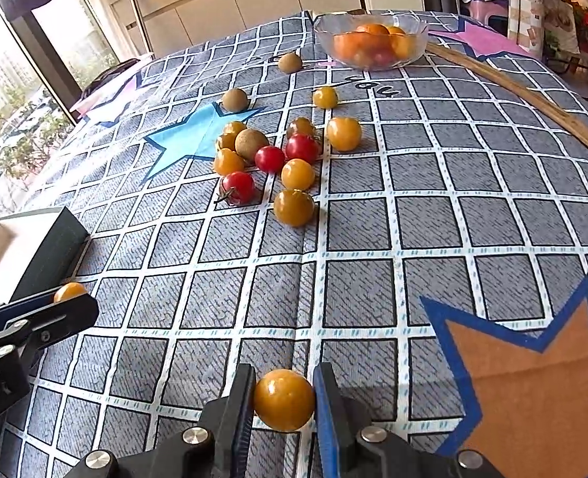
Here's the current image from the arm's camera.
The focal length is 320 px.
[request] Which is farther out, point (329, 467) or point (293, 239)?
[reply] point (293, 239)
